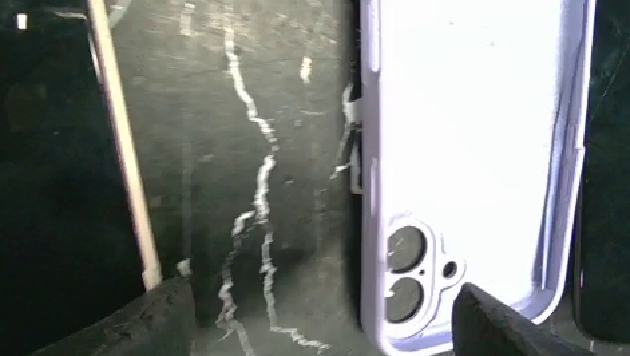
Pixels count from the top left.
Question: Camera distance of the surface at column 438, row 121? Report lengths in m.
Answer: 0.177 m

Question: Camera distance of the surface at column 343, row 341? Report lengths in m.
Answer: 0.181 m

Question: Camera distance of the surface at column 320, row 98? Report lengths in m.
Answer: 0.163 m

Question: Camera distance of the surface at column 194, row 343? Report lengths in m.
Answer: 0.163 m

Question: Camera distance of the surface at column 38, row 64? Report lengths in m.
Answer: 0.133 m

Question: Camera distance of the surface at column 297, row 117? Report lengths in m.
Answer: 0.162 m

